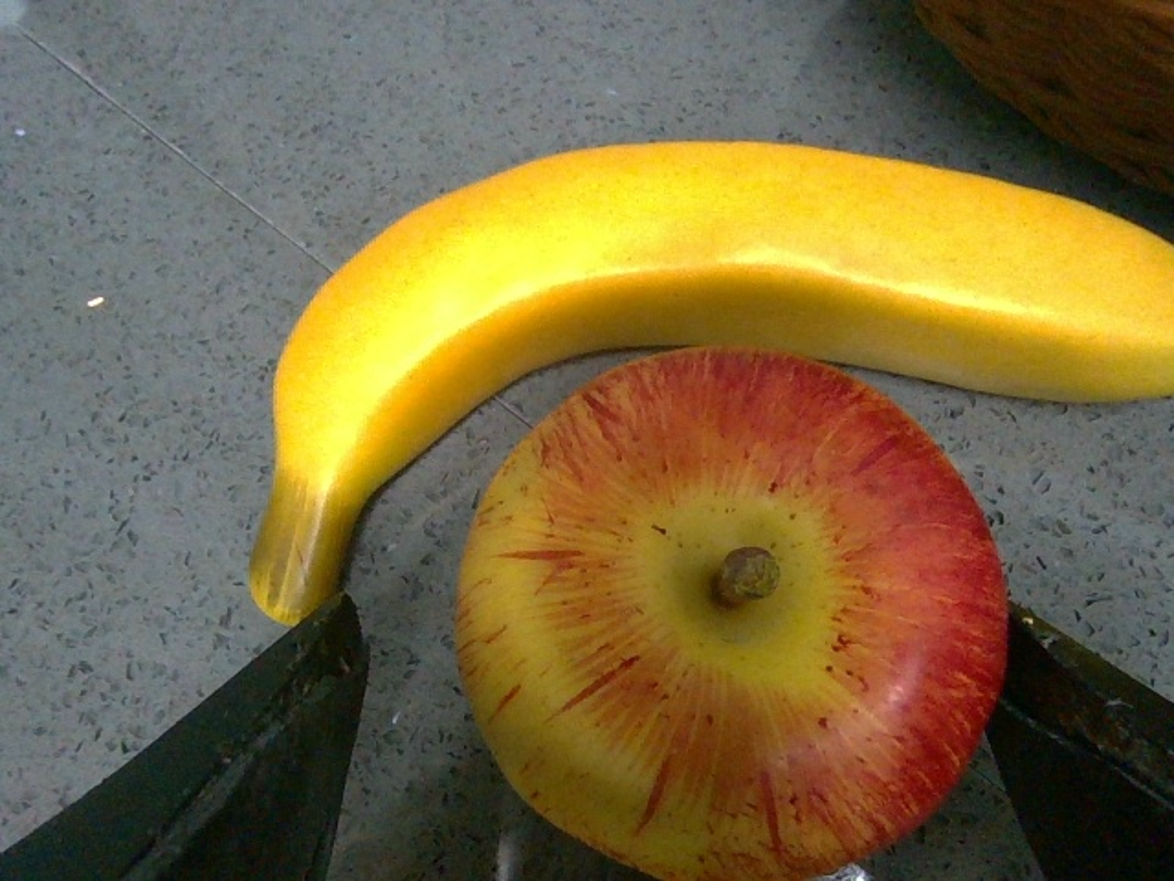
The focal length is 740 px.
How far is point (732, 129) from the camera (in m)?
0.193
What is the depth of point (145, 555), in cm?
15.8
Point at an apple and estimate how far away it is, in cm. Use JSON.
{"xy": [730, 601], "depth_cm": 8.1}
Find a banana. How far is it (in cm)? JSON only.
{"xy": [886, 265], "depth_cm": 13.0}
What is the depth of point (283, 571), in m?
0.138
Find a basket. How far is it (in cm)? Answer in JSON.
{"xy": [1083, 65], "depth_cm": 14.5}
